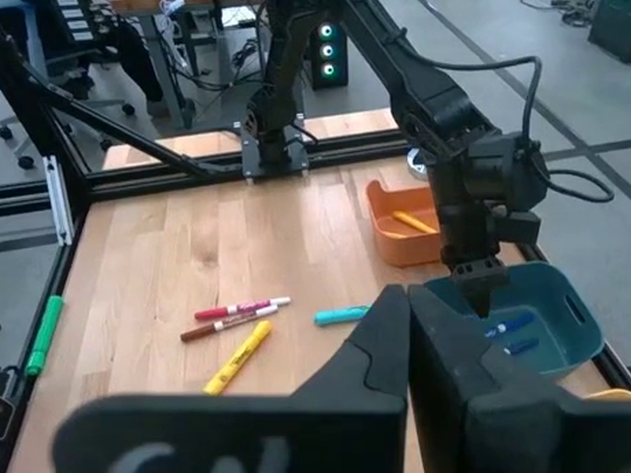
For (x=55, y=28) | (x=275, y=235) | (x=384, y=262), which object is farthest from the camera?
(x=55, y=28)

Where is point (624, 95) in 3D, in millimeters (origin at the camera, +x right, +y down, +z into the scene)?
(1930, -884, 2559)

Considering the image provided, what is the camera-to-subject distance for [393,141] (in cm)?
90.6

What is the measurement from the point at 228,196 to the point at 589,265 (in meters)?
1.495

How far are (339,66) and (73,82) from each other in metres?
1.498

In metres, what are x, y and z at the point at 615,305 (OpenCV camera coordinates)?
(1.093, 0.251, 1.506)

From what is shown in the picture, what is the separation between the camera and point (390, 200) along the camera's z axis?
2.423 feet

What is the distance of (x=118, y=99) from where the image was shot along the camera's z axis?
265.2 cm

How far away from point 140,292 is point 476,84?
269.1cm

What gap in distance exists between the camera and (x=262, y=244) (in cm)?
74.0

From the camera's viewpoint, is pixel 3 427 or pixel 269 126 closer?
pixel 3 427

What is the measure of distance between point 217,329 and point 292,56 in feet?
1.344

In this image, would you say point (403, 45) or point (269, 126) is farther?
point (269, 126)

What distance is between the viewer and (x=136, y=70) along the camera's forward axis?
7.454ft

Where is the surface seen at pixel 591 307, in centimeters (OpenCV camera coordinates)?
(100.2, 25.9, 150.7)

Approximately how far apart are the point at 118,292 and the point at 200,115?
182.2 cm

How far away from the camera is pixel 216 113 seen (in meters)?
2.359

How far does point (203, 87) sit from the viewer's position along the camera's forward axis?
99.07 inches

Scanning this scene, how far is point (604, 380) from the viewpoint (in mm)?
508

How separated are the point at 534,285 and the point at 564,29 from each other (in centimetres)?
369.6

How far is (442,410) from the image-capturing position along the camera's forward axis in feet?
0.230

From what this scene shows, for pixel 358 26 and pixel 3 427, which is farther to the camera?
pixel 3 427

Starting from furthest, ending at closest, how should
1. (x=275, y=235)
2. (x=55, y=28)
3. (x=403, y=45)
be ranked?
(x=55, y=28) → (x=275, y=235) → (x=403, y=45)
